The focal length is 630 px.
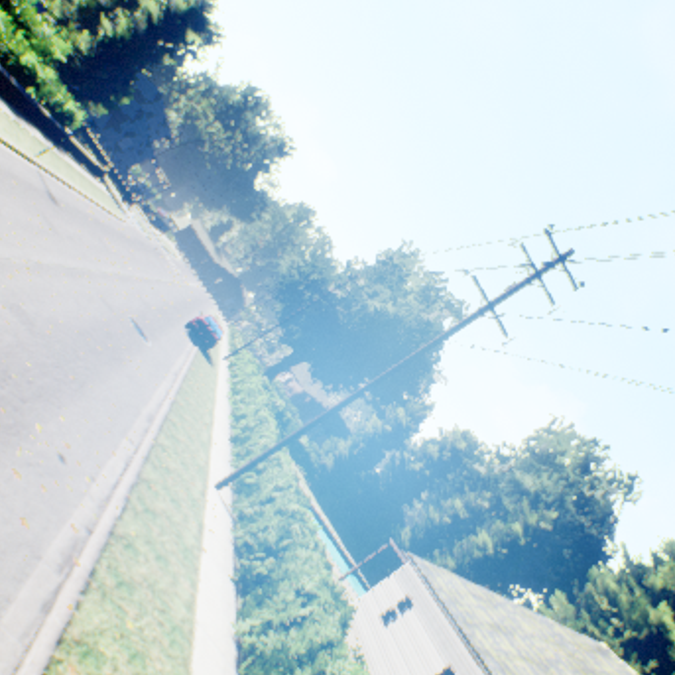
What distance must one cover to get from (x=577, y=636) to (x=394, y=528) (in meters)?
29.4

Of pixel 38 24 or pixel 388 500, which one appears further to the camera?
pixel 388 500

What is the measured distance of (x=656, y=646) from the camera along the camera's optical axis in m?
45.3

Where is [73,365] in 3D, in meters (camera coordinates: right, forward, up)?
(-4.89, 12.26, -0.54)

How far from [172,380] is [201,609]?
1233 cm

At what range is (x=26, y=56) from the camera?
82.9 feet

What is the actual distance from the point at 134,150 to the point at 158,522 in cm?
7464

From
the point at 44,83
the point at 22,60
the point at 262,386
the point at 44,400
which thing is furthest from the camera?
the point at 262,386

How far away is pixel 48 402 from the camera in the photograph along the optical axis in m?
9.84

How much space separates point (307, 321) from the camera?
67766 millimetres

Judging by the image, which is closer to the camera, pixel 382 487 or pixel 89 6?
pixel 382 487

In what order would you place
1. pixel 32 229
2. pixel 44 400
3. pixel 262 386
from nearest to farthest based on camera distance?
pixel 44 400, pixel 32 229, pixel 262 386

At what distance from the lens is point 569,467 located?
62.2 meters

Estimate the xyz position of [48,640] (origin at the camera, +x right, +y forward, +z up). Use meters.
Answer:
(-2.56, 5.83, -2.73)

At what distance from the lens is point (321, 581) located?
36.9 ft

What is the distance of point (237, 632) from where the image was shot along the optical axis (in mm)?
10652

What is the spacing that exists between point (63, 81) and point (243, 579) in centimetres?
5396

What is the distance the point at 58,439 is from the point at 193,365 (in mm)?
19546

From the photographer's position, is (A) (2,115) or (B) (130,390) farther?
(A) (2,115)

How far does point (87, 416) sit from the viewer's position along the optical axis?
11.1 metres

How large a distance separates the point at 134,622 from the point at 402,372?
65989mm

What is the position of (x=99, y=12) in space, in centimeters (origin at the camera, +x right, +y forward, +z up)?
(-2448, 6861, 3373)

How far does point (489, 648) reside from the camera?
20.5m
